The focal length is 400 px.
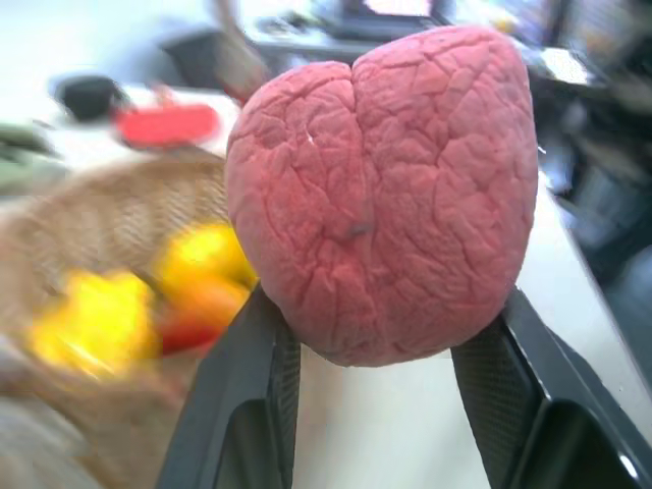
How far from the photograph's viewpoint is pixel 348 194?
6.3cm

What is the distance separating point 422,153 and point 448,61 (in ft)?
0.052

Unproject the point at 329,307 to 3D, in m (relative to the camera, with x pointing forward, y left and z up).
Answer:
(0.064, -0.001, -0.010)

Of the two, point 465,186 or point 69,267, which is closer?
point 465,186

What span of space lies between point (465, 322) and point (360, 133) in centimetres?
3.4

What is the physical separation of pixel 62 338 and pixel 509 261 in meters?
0.249

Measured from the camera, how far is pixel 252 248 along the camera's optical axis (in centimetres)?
6.7

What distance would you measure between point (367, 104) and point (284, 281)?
3.2 cm

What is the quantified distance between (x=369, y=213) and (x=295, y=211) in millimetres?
12

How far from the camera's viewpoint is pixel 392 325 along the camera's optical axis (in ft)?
0.209

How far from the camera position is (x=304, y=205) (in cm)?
6.3

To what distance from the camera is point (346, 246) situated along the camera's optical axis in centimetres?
6.3

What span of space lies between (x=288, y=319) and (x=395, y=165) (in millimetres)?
30

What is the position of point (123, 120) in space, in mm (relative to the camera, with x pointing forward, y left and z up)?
(627, 318, 198)

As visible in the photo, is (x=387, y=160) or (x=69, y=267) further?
(x=69, y=267)

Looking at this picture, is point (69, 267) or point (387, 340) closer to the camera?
point (387, 340)

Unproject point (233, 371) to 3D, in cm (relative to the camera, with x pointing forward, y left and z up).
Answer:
(6.0, 1.4, -1.9)

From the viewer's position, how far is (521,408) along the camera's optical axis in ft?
0.202

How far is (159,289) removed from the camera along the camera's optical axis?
0.966ft

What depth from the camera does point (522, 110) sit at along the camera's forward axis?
63 mm

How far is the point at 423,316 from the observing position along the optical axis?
6.2cm
